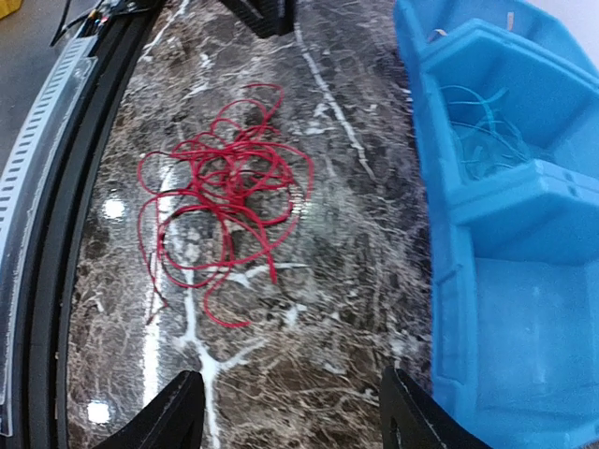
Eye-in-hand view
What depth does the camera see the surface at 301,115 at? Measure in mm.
Approximately 287 millimeters
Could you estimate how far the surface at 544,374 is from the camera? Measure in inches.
Approximately 7.9 inches
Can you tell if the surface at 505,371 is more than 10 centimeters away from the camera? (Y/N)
Y
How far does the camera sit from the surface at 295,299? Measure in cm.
Approximately 22.0 centimeters
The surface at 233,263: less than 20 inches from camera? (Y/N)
Y
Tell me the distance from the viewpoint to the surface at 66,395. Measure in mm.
Approximately 174 millimeters
